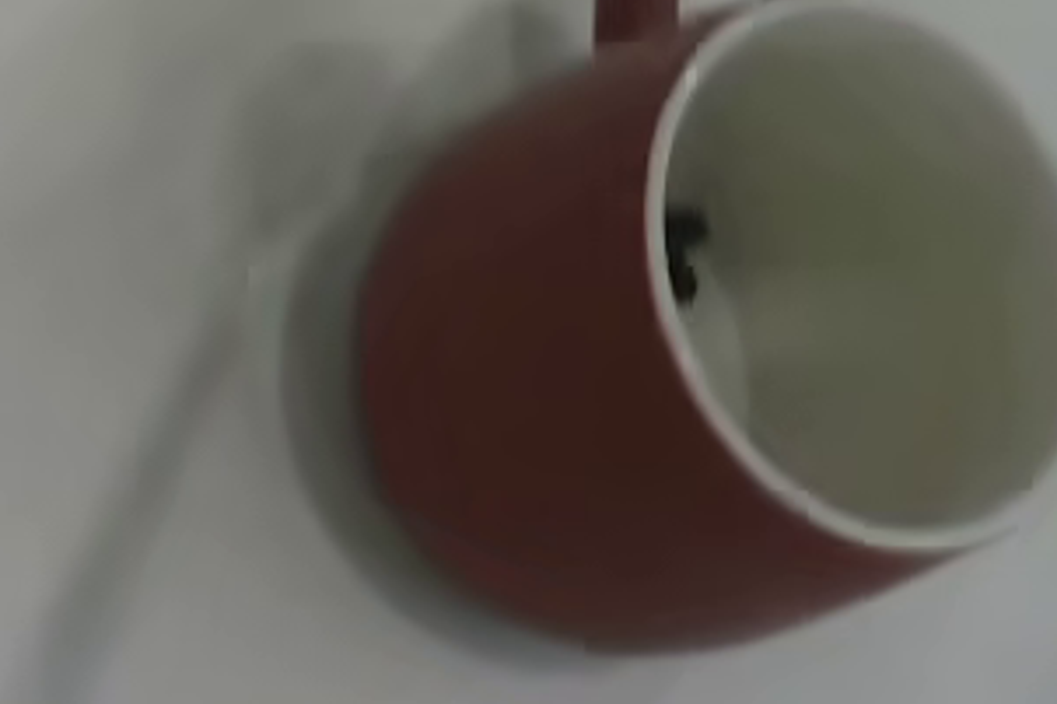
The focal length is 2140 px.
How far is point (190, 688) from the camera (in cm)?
31.6
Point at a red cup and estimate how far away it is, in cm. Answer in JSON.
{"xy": [726, 330], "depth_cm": 37.6}
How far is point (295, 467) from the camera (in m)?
0.335
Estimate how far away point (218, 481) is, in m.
0.327
